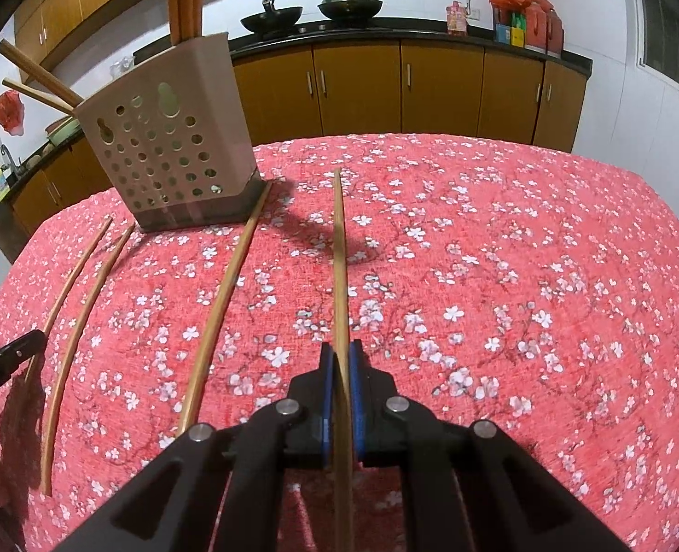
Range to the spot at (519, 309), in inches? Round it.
5in
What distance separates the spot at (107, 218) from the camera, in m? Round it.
0.26m
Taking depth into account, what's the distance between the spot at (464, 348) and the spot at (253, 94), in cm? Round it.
134cm
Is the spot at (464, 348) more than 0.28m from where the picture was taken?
no
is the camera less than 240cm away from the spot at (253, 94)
yes
